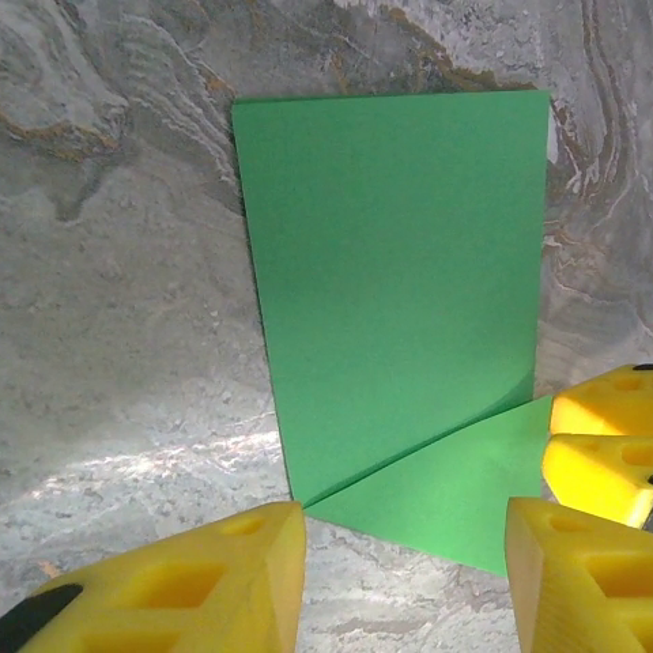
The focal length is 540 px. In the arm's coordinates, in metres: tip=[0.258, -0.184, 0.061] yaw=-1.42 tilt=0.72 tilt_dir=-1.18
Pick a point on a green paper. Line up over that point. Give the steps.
Green paper: pixel (437, 502)
Going straight down, the gripper lands at: (267, 425)
Error right in the image ~ 0.058 m
Error up in the image ~ -0.047 m
Image right, in the arm's axes = (cos(yaw), sin(yaw)) = (cos(-1.42), sin(-1.42)) = (0.150, -0.989)
Image up, in the arm's axes = (-sin(yaw), cos(yaw)) = (0.989, 0.150)
Move = error right * image right + error up * image up = 0.058 * (0.150, -0.989) + (-0.047) * (0.989, 0.150) = (-0.038, -0.064) m
Target = tip + move = (0.258, -0.184) + (-0.038, -0.064) = (0.220, -0.248) m
Length of the move = sqrt((-0.038)**2 + (-0.064)**2) = 0.074 m
Lined up to begin with (within 0.02 m)? 0.074 >= 0.02, so no
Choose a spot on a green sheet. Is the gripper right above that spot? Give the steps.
Green sheet: pixel (395, 207)
Going straight down, the gripper lands at: (267, 425)
Error right in the image ~ 0.040 m
Error up in the image ~ 0.050 m
Image right, in the arm's axes = (cos(yaw), sin(yaw)) = (cos(-1.42), sin(-1.42)) = (0.150, -0.989)
Image up, in the arm's axes = (-sin(yaw), cos(yaw)) = (0.989, 0.150)
Move = error right * image right + error up * image up = 0.040 * (0.150, -0.989) + 0.050 * (0.989, 0.150) = (0.055, -0.032) m
Target = tip + move = (0.258, -0.184) + (0.055, -0.032) = (0.313, -0.216) m
Length of the move = sqrt(0.055**2 + (-0.032)**2) = 0.064 m
Lined up (within 0.02 m)? 0.064 >= 0.02, so no
